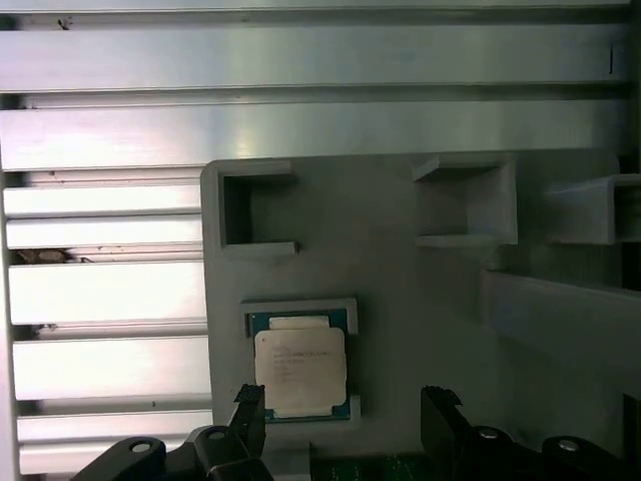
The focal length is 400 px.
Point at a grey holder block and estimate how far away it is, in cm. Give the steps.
Pixel: (597, 210)
Edge pixels: (593, 179), (593, 244)
Size in pixels = 244 − 179 = 65 px
Physical size ≈ 2.8 cm
Depth = focal length × physical size / size in pixels = 400 × 2.8 / 65 = 17.2 cm
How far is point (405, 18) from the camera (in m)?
0.204
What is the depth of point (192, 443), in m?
0.105
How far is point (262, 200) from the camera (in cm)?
19.9
